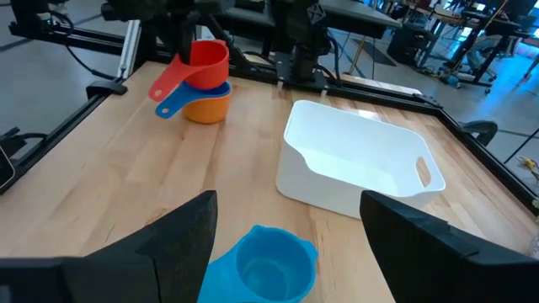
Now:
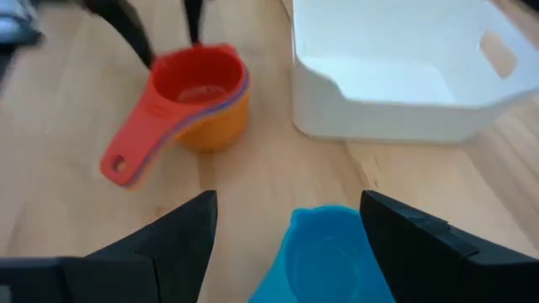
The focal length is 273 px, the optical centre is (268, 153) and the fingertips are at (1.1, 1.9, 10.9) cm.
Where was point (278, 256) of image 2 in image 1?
[233, 248]
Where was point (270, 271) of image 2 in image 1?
[223, 256]
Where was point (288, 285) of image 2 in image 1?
[239, 276]
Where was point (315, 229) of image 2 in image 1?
[265, 245]
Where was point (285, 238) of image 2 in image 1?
[242, 239]
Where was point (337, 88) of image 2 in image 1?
[304, 161]
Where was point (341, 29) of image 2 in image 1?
[324, 134]
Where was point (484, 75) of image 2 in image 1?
[414, 183]
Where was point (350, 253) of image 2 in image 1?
[287, 271]
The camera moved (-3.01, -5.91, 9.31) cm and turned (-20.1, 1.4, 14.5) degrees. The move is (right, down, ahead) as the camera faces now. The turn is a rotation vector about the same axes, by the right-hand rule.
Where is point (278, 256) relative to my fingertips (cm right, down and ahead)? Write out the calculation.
Match in image 1: (233, 248)
Lens distortion: small
With the camera's turn undone = (233, 248) rotated by (20.1, -1.4, -14.5) degrees = (240, 156)
Disparity in y = 156 - 256 = -100 px
Pixels from centre = 156 - 153 = 3 px
Depth = (focal length × move down - pixels from centre × move ahead) / disparity = (273 × (-5.91) - 3 × 9.31) / (-100) = (-1613.43 - 27.93) / (-100) = -1641.36 / (-100) = 16.4 cm
Right of the camera = (x - centre x) × depth / focal length = (278 - 268) × 16.4 / 273 = 0.6 cm
Down from the camera = (y - centre y) × depth / focal length = (256 - 153) × 16.4 / 273 = 6.2 cm
From the fingertips = (right, down, depth) - fingertips = (0.6, 6.2, 16.4) - (1.1, 1.9, 10.9) = (-0.5, 4.3, 5.5) cm
Between the fingers? no
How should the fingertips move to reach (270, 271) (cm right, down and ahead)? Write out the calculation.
Match in image 1: (223, 256)
Lens distortion: small
With the camera's turn undone = (223, 256) rotated by (20.1, -1.4, -14.5) degrees = (233, 165)
Disparity in y = 165 - 271 = -106 px
Pixels from centre = 165 - 153 = 12 px
Depth = (focal length × move down - pixels from centre × move ahead) / disparity = (273 × (-5.91) - 12 × 9.31) / (-106) = (-1613.43 - 111.72) / (-106) = -1725.15 / (-106) = 16.3 cm
Right of the camera = (x - centre x) × depth / focal length = (270 - 268) × 16.3 / 273 = 0.1 cm
Down from the camera = (y - centre y) × depth / focal length = (271 - 153) × 16.3 / 273 = 7.0 cm
From the fingertips = (right, down, depth) - fingertips = (0.1, 7.0, 16.3) - (1.1, 1.9, 10.9) = (-1.0, 5.1, 5.4) cm
Between the fingers? no
